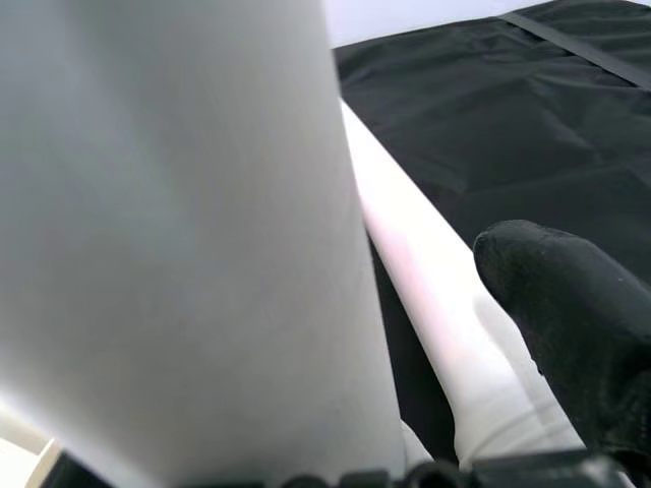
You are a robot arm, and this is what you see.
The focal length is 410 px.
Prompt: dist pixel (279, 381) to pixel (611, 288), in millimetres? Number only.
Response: 55

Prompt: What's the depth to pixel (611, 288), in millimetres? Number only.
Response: 67

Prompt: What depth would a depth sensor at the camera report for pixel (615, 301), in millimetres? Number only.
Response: 64

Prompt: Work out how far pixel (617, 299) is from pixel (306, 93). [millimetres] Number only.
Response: 57

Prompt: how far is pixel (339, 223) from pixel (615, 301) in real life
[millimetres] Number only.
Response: 45

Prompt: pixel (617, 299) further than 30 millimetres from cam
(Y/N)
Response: Y

